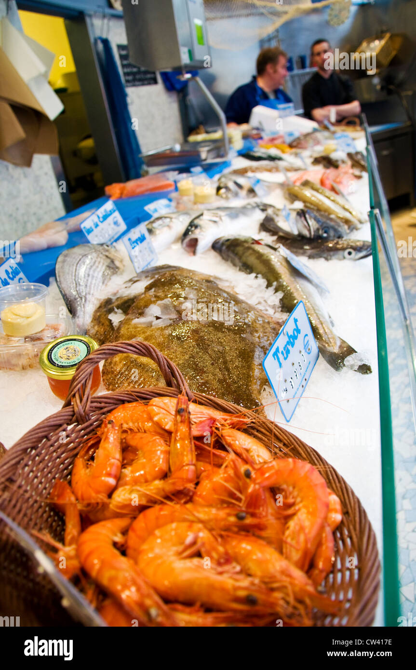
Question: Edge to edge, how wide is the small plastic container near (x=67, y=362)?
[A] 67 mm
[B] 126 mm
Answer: [A]

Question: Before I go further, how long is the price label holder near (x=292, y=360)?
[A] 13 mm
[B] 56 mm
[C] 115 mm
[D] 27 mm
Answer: [C]

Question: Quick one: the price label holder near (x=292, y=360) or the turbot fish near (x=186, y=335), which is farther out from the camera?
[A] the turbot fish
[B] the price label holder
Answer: [A]

